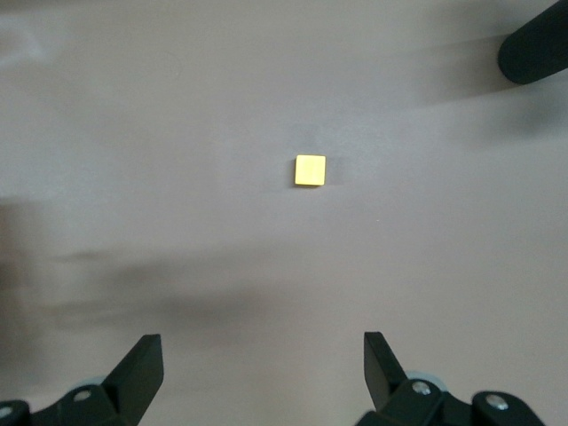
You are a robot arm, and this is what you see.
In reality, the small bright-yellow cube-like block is 5 cm wide.
